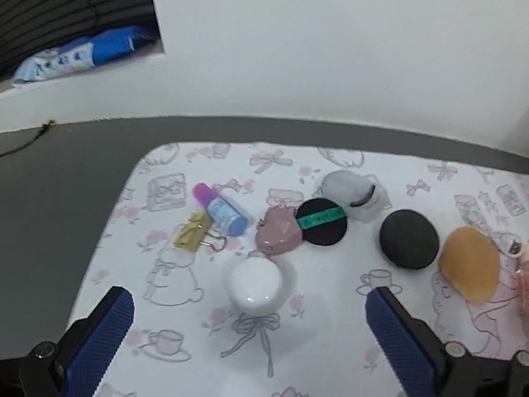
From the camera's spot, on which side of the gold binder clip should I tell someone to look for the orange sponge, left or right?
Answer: Right
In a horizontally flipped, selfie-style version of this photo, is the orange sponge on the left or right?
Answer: Left
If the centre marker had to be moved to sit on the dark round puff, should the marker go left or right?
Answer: Right
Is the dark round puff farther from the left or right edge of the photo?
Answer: Left
